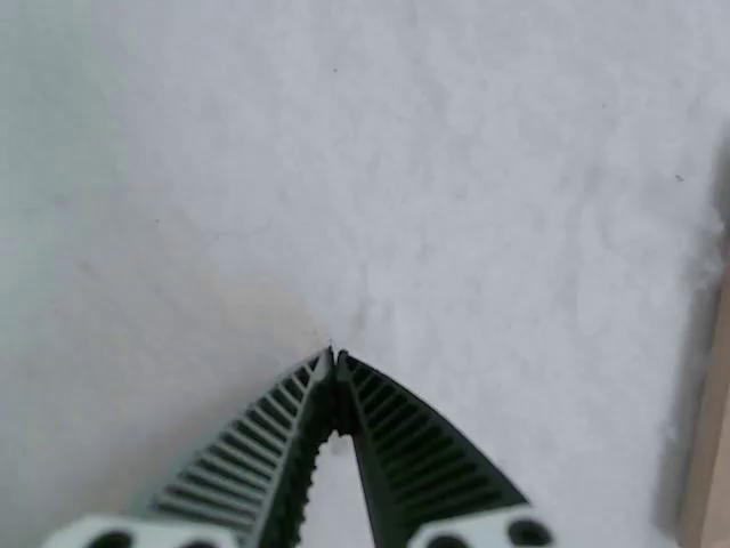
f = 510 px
Question: Estimate the distance between the camera and the surface at [492, 450]. Give it in cm.
Answer: 13.7 centimetres

Question: Is distance camera to the surface at [142, 151] smaller than 26 centimetres?
Answer: yes

Question: The surface at [311, 303] — depth in cm?
Answer: 14.2 centimetres

